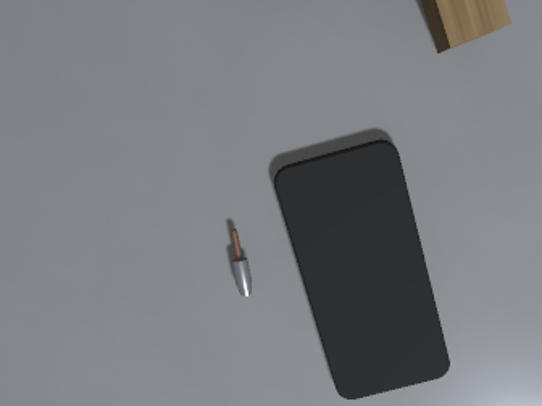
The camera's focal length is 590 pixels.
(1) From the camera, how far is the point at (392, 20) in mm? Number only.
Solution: 319
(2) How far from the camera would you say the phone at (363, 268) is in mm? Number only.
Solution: 334
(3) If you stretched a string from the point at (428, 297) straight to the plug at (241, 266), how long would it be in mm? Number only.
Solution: 110
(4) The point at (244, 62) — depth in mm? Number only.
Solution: 332
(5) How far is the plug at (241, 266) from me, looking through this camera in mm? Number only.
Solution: 342
